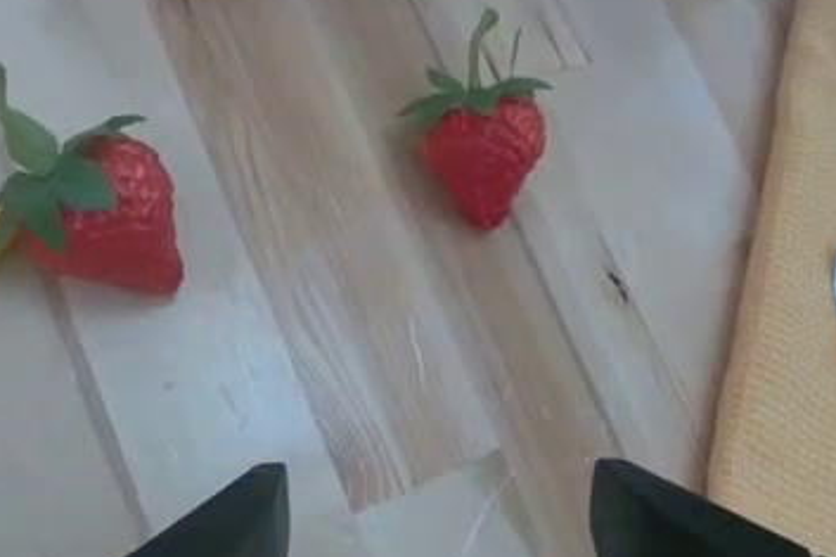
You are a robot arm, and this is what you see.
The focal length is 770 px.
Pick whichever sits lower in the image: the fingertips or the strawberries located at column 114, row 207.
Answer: The fingertips
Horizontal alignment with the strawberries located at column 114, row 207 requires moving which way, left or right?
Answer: Left
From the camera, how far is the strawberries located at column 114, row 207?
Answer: 150 mm
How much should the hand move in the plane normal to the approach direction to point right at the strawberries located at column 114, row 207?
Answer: 61 mm to the left and 30 mm up
